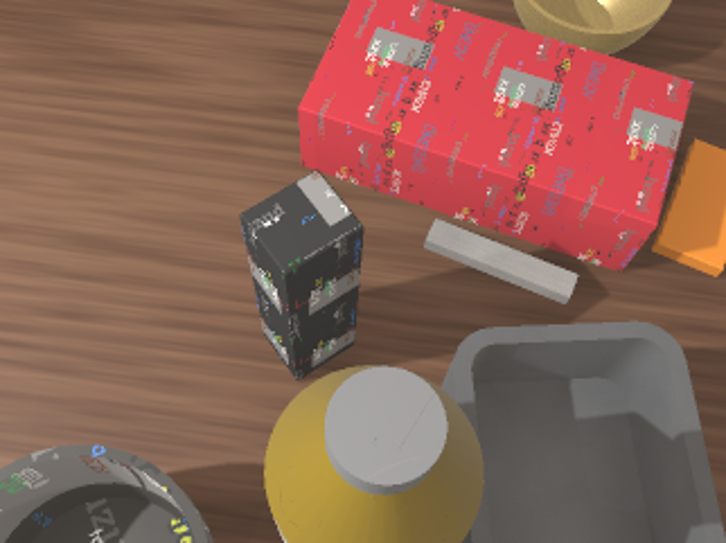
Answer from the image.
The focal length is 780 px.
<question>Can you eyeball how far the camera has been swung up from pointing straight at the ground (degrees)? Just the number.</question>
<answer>27</answer>
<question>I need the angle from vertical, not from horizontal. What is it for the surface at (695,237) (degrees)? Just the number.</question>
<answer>90</answer>
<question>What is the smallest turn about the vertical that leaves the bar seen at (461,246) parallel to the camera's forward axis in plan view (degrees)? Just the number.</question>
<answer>71</answer>
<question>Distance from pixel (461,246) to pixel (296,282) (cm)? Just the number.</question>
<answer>13.9</answer>
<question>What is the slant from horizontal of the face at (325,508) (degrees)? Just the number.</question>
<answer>58</answer>
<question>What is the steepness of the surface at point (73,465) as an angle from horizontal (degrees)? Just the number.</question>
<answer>87</answer>
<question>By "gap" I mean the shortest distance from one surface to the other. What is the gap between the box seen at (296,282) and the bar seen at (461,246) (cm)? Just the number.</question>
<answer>6.0</answer>
